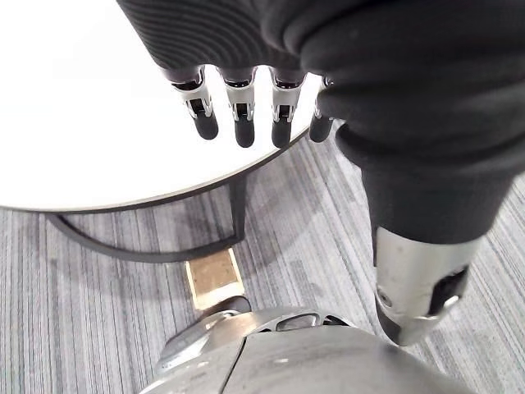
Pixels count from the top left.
the wooden block physical width:
11.1 centimeters
